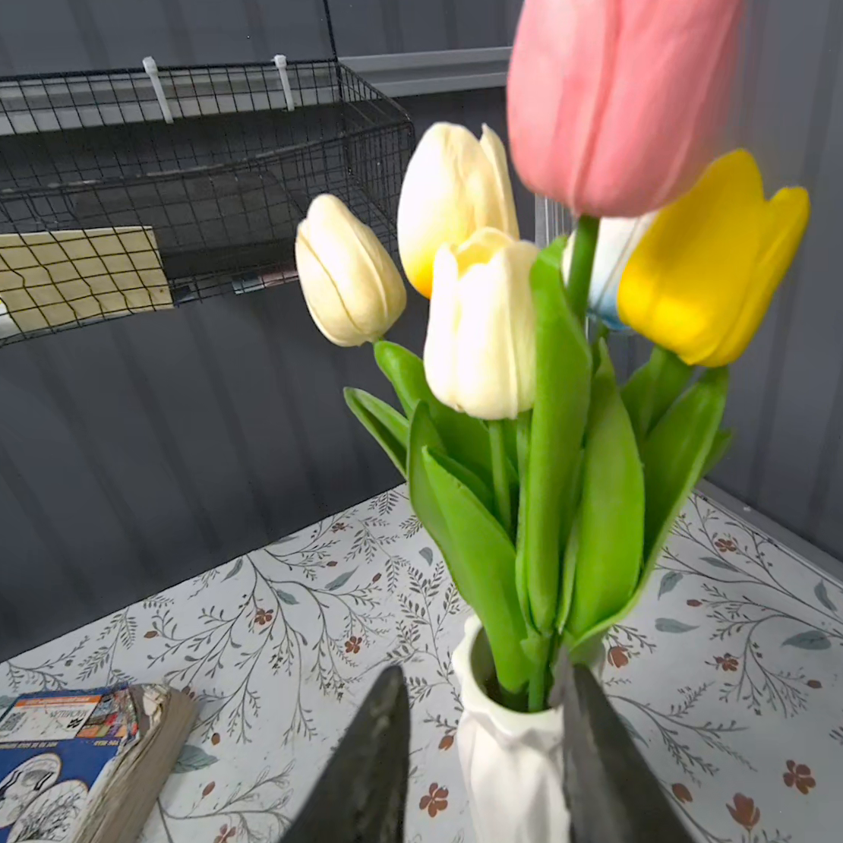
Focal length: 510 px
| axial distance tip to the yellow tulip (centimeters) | 5.0 |
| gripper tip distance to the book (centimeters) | 38.3 |
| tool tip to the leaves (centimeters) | 5.2 |
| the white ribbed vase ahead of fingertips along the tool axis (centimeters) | 3.8 |
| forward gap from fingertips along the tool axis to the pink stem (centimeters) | 4.0 |
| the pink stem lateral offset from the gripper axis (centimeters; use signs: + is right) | 1.7 |
